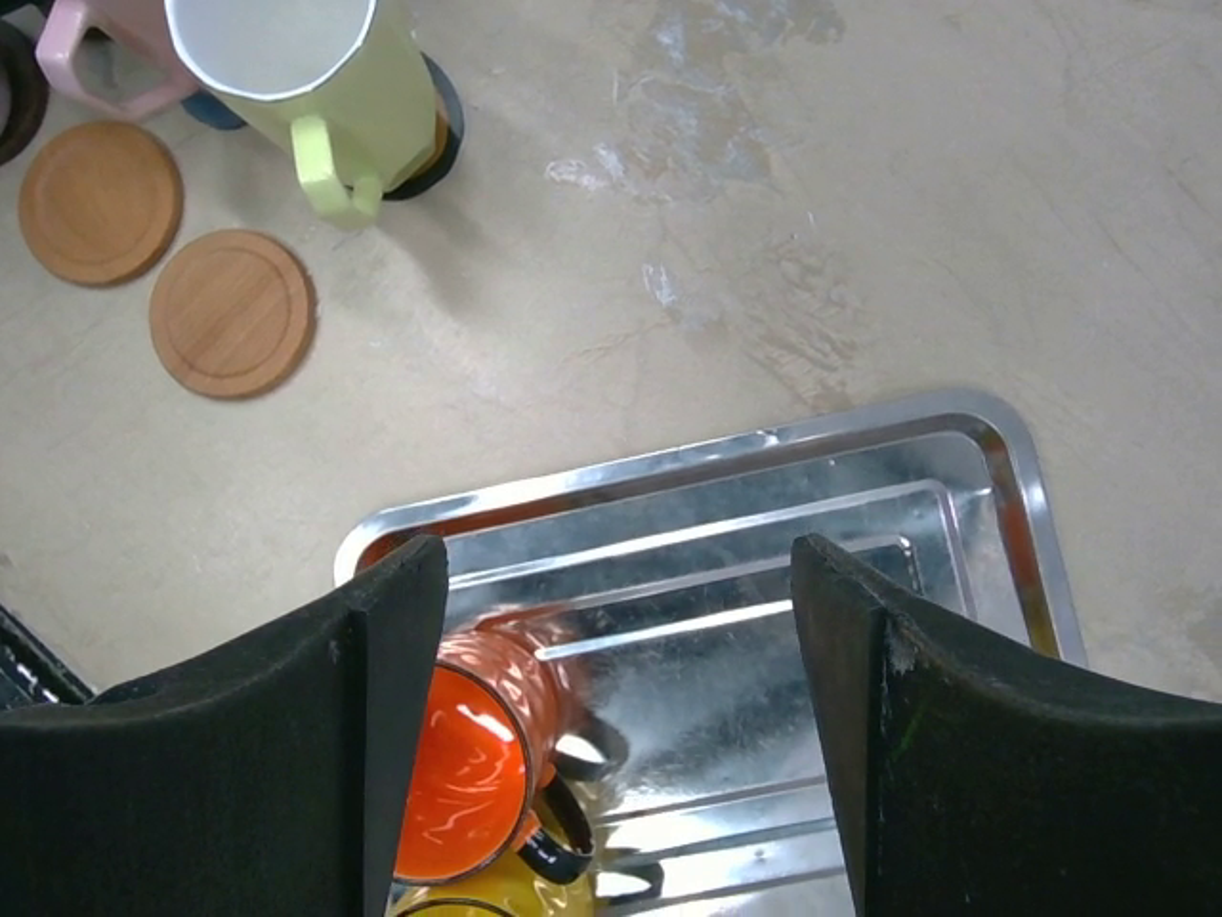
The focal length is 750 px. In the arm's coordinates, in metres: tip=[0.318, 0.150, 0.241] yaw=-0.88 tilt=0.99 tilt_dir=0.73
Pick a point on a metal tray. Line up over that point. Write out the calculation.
Metal tray: at (652, 558)
Where the gripper would land: (653, 541)
Gap right in the image ≈ -0.001 m
Gap up in the image ≈ -0.009 m
Image right, in the arm's axes = (cos(yaw), sin(yaw)) = (cos(-0.88), sin(-0.88)) = (0.637, -0.771)
Image up, in the arm's axes = (-sin(yaw), cos(yaw)) = (0.771, 0.637)
Move = gap right × image right + gap up × image up = -0.001 × (0.637, -0.771) + (-0.009) × (0.771, 0.637) = (-0.008, -0.005) m
Target = tip + move = (0.318, 0.150) + (-0.008, -0.005) = (0.310, 0.145) m
Length of the move = √((-0.008)² + (-0.005)²) = 0.009 m
Lined up before moving (within 0.02 m)? 0.009 < 0.02, so yes
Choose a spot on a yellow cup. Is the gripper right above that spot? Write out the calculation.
Yellow cup: at (329, 77)
Where the gripper would land: (653, 541)
Gap right in the image ≈ -0.117 m
Gap up in the image ≈ 0.176 m
Image right, in the arm's axes = (cos(yaw), sin(yaw)) = (cos(-0.88), sin(-0.88)) = (0.637, -0.771)
Image up, in the arm's axes = (-sin(yaw), cos(yaw)) = (0.771, 0.637)
Move = gap right × image right + gap up × image up = -0.117 × (0.637, -0.771) + 0.176 × (0.771, 0.637) = (0.061, 0.202) m
Target = tip + move = (0.318, 0.150) + (0.061, 0.202) = (0.379, 0.352) m
Length of the move = √(0.061² + 0.202²) = 0.211 m
Lined up (within 0.02 m)? 0.211 ≥ 0.02, so no
